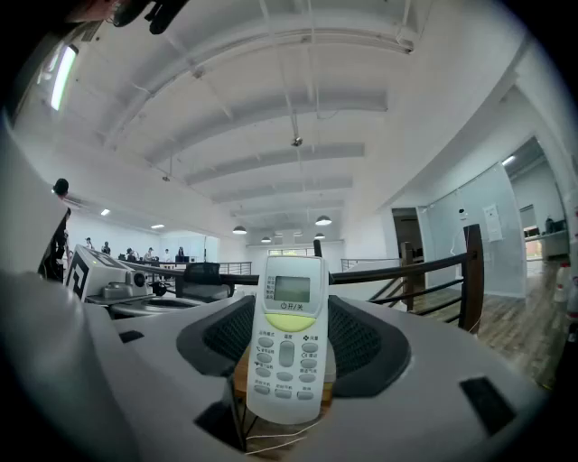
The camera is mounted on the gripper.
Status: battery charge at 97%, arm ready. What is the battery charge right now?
97%
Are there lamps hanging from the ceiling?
Yes, there are.
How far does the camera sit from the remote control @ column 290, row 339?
0.07 meters.
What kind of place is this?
A bright, white, open indoor space
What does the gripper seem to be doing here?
It seems to be holding or picking up a remote control.
